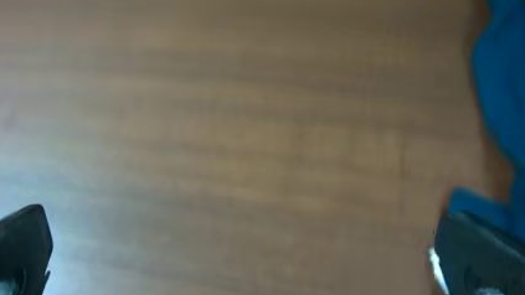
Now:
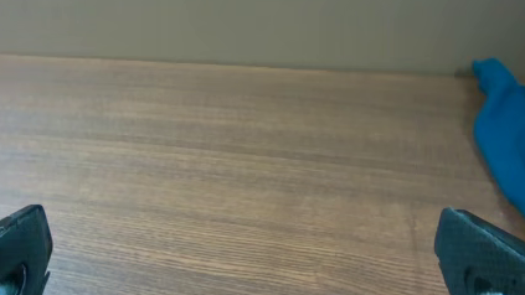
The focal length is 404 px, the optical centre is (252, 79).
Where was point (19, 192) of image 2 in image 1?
[66, 134]
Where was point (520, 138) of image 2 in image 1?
[513, 66]
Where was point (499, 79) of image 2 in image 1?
out of view
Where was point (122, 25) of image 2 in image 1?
out of view
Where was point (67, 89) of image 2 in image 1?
[84, 15]
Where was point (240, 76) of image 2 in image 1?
out of view
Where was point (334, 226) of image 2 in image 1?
[337, 156]
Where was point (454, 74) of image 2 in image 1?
out of view
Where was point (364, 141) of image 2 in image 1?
[368, 67]
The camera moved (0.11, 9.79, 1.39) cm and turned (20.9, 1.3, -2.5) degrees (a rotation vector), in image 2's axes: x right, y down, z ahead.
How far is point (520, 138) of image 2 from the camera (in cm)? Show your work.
Same point in image 1: (513, 66)
Lens distortion: small
Corrected for the turn = (513, 66) rotated by (-20.9, -1.3, 2.5) degrees = (513, 230)
Shift in y = 230 - 138 = 92 px
Pixels from centre = 230 - 79 = 151 px
Depth = (focal length * move down - pixels from centre * move ahead) / shift = (404 * 9.79 - 151 * 1.39) / 92 = (3955.16 - 209.89) / 92 = 3745.27 / 92 = 40.7 cm
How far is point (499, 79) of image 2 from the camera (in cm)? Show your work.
Same point in image 1: out of view, so can't triangulate
Estimated depth: about 49.9 cm
